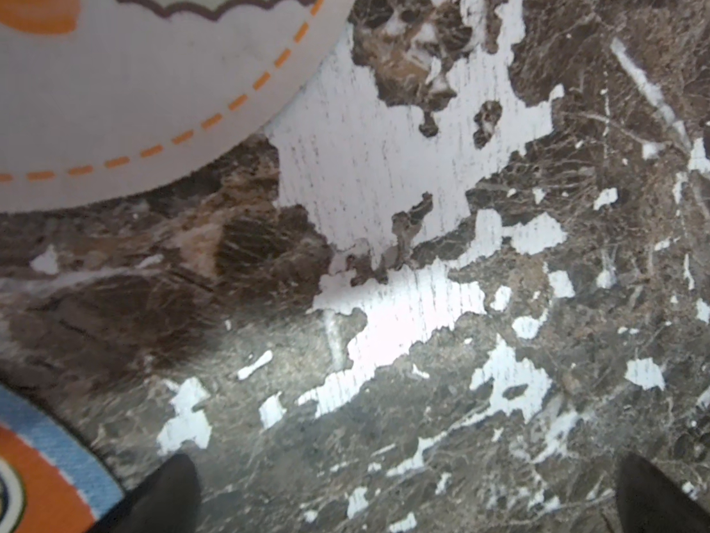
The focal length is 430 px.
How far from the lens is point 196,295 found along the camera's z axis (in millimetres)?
127

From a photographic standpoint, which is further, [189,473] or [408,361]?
[408,361]

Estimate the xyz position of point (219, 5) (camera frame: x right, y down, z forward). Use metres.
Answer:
(-0.033, -0.060, 0.107)

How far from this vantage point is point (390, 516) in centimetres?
16.4

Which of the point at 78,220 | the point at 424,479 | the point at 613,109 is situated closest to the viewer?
the point at 78,220

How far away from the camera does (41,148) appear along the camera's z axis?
108 mm

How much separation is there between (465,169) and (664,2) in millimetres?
94

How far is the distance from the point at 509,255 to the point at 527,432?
71 millimetres

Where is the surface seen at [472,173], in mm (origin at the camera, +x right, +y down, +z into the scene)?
(39, -28, 135)

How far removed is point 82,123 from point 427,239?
0.312 feet

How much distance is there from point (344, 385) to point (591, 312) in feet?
0.330

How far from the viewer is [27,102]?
0.105 metres

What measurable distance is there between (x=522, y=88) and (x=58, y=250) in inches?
5.39

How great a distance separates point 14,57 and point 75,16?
0.015 metres

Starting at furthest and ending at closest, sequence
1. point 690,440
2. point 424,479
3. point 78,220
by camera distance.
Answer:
point 690,440, point 424,479, point 78,220

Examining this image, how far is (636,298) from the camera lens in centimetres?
16.7

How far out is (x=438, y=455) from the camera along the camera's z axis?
16.2 cm

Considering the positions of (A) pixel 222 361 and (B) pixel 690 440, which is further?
(B) pixel 690 440

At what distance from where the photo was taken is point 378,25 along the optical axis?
11.7cm

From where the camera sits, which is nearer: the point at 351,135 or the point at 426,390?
the point at 351,135

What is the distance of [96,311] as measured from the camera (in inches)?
4.83

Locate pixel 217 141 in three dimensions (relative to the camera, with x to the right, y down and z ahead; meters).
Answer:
(-0.035, -0.031, 0.115)

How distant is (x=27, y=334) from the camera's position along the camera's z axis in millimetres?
121
